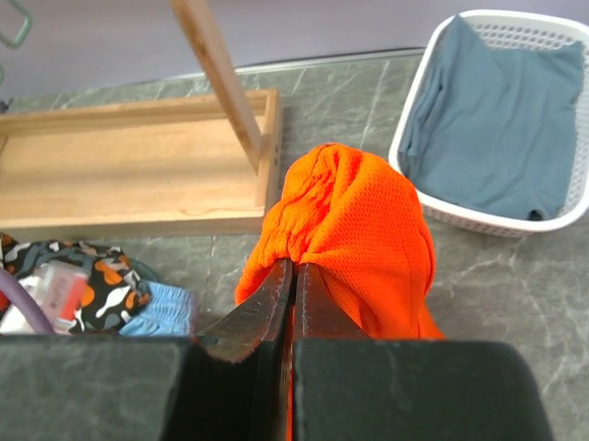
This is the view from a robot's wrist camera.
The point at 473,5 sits 63 cm from the camera.
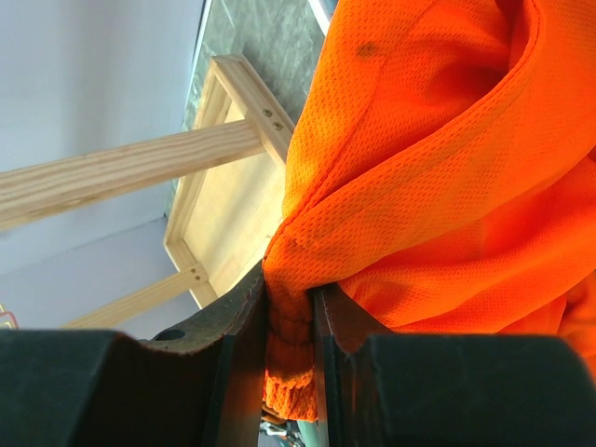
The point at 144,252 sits 97 cm from the camera.
